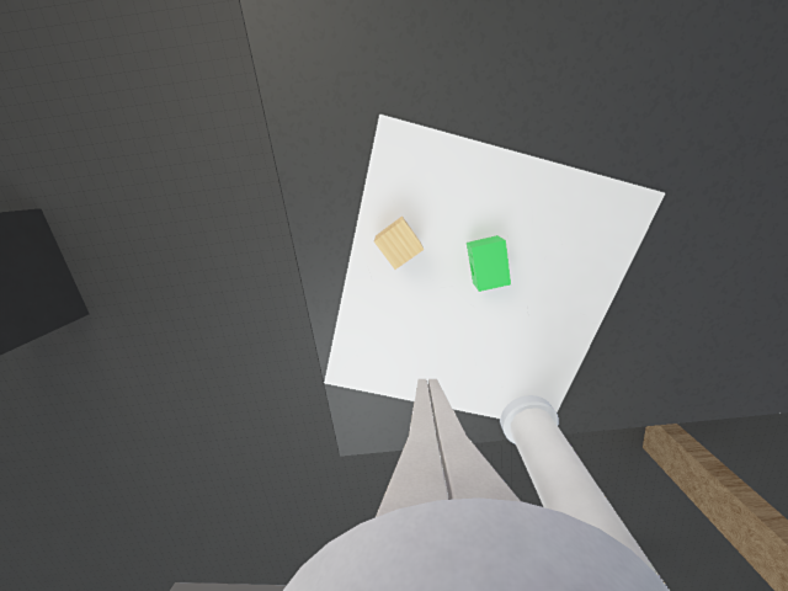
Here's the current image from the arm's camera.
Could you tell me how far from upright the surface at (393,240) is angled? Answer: 90°
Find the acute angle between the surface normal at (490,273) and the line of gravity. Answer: 0°
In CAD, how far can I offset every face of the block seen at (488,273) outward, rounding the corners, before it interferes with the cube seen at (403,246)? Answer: 0.062 meters
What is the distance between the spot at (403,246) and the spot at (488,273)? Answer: 0.120 meters
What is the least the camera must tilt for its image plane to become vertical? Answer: 70°
